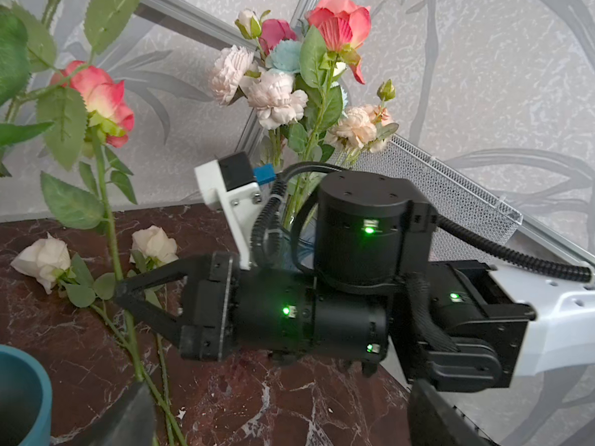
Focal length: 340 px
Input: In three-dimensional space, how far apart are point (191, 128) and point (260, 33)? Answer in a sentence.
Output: The vector from point (191, 128) to point (260, 33) has a length of 0.393 m.
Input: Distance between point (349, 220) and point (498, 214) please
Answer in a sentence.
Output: distance from point (349, 220) to point (498, 214) is roughly 0.543 m
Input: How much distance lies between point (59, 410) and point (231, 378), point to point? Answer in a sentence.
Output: The estimated distance from point (231, 378) to point (59, 410) is 0.219 m.
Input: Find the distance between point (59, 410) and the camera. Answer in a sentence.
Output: Along the camera's viewing axis, point (59, 410) is 0.366 m out.
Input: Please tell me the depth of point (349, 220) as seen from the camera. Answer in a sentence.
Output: Point (349, 220) sits 0.198 m from the camera.
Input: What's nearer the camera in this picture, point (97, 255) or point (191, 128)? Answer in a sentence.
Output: Looking at point (97, 255) and point (191, 128), the camera sits closer to point (97, 255).
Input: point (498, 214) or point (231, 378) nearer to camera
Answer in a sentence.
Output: Looking at point (498, 214) and point (231, 378), the camera sits closer to point (231, 378).
